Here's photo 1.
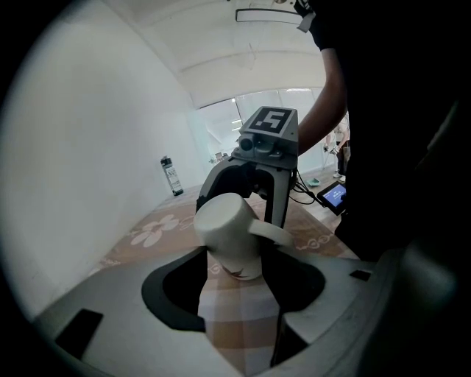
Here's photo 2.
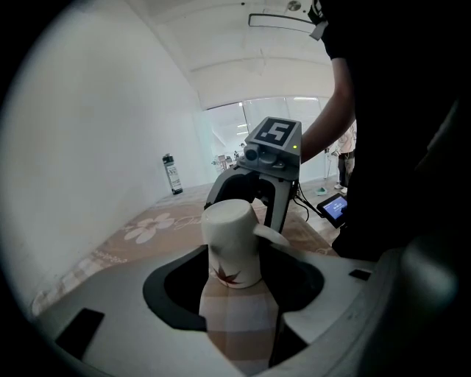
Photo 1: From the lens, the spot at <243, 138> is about 6 inches away.
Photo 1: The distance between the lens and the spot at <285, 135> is 5 inches.
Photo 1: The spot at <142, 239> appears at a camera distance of 10 inches.
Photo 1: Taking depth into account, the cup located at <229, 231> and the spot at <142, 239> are 14 inches apart.
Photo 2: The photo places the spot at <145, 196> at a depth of 20 inches.
